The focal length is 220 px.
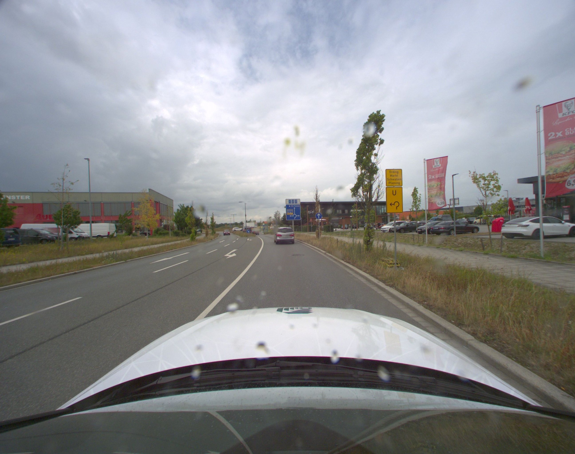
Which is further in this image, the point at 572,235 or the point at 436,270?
the point at 572,235

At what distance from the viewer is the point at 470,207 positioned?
545 inches

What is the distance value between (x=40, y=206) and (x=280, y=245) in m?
67.9

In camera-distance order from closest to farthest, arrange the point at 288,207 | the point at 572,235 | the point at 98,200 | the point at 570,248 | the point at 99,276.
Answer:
the point at 99,276
the point at 570,248
the point at 572,235
the point at 288,207
the point at 98,200

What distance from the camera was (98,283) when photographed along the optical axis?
6833 millimetres

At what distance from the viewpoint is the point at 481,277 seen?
5208 mm

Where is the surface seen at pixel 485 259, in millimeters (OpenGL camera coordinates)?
(7031, -1186, -7779)

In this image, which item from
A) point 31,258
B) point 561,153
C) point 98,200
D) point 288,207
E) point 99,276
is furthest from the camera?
point 98,200

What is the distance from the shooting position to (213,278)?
259 inches

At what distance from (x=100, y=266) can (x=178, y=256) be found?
412cm

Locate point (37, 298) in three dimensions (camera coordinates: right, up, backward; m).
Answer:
(-6.37, -1.81, -5.40)

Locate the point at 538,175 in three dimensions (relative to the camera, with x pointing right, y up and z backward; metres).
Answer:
(10.97, 2.20, -9.54)

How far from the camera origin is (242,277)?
6.77 metres

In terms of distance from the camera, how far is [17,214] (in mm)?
17950

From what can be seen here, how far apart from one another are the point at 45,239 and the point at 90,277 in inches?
995

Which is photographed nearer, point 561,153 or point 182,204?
point 561,153

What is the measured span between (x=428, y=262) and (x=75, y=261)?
17.2 m

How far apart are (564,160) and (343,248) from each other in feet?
32.2

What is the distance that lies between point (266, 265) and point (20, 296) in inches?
272

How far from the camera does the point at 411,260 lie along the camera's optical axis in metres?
7.79

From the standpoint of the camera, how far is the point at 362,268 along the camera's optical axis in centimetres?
696

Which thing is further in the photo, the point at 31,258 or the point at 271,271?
the point at 31,258

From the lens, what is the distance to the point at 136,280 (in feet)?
22.4
